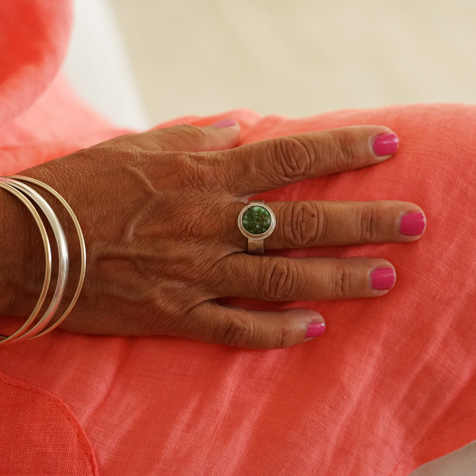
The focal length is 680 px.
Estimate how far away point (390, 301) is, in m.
0.27
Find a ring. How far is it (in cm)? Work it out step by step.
Position in the image: (256, 224)
Edges: (255, 254), (257, 200)
Size in pixels = √((257 − 255)² + (254 − 200)²) = 54 px
True size ≈ 2.3 cm
Depth = focal length × true size / size in pixels = 680 × 2.3 / 54 = 29.0 cm
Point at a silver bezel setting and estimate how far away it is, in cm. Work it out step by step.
Position in the image: (261, 235)
Edges: (244, 207), (268, 235)
Size in pixels = √((268 − 244)² + (235 − 207)²) = 37 px
True size ≈ 1.6 cm
Depth = focal length × true size / size in pixels = 680 × 1.6 / 37 = 29.4 cm
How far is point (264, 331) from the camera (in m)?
0.28
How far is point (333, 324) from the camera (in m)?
0.28
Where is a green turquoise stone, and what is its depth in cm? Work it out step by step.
Position in the image: (256, 219)
Edges: (242, 225), (270, 214)
Size in pixels = √((270 − 242)² + (225 − 214)²) = 30 px
True size ≈ 1.3 cm
Depth = focal length × true size / size in pixels = 680 × 1.3 / 30 = 29.5 cm
